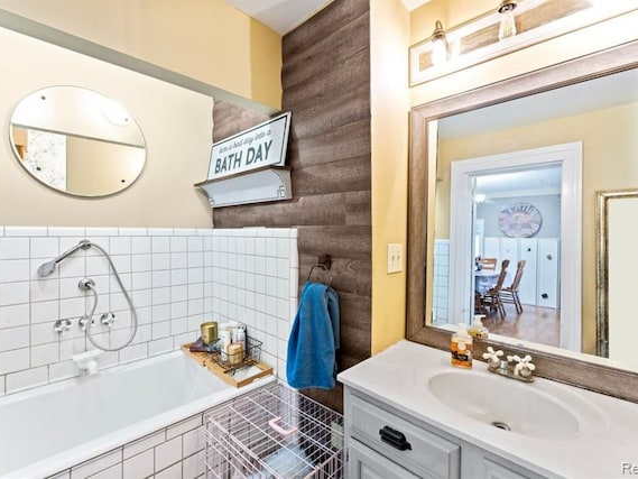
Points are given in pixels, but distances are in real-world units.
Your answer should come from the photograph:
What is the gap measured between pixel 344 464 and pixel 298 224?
1.08m

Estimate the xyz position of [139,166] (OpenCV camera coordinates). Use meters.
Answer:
(-1.27, -0.52, 2.21)

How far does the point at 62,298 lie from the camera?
1793 mm

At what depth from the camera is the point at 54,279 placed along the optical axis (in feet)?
5.79

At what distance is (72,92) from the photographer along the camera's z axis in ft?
6.38

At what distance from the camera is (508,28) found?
1132mm

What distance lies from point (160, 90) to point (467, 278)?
8.03ft

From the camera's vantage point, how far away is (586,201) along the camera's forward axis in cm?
104

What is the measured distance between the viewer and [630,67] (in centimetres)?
92

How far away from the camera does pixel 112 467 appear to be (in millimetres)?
1273

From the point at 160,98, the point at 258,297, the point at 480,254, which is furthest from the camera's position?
the point at 160,98

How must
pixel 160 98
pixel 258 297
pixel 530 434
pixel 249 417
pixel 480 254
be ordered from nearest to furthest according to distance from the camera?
pixel 530 434
pixel 480 254
pixel 249 417
pixel 258 297
pixel 160 98

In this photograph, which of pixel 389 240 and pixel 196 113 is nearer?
pixel 389 240

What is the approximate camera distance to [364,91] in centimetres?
130

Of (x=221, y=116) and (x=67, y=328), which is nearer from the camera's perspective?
(x=67, y=328)

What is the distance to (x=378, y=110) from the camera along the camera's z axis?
1307 mm

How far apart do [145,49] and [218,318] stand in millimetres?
1732

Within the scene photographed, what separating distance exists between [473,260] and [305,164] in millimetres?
944

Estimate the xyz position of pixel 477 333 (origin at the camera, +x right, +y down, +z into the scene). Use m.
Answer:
(0.68, 0.40, 1.26)

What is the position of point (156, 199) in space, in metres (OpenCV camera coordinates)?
(-1.19, -0.30, 2.29)

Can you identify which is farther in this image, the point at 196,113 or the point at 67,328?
the point at 196,113

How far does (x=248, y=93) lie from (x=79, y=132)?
1244mm

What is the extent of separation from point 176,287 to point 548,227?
2.24 m
